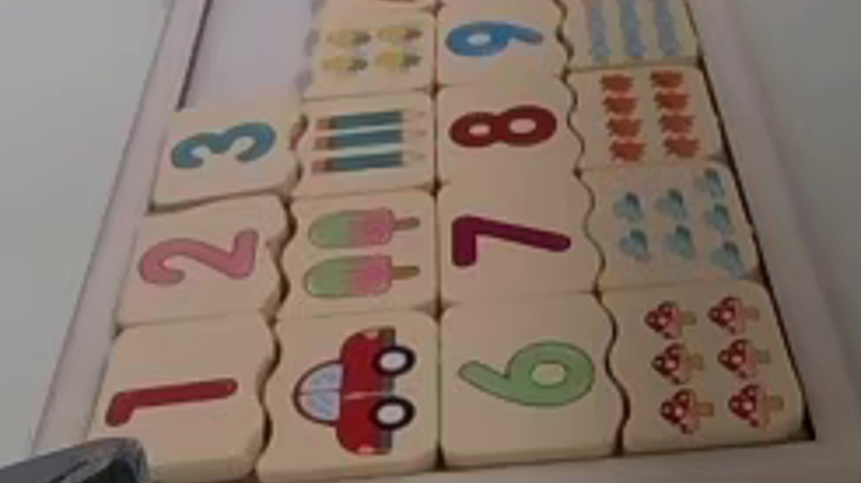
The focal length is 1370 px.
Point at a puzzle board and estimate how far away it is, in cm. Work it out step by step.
Position in the image: (453, 257)
Edges: (93, 267), (794, 202)
Span in pixels = sqrt((794 - 93)^2 + (267 - 202)^2) = 704 px
Physical span: about 13.2 cm
Depth = focal length * physical span / span in pixels = 1370 * 13.2 / 704 = 25.7 cm
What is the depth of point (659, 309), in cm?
23.3
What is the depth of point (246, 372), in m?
0.227
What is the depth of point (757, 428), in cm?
21.0
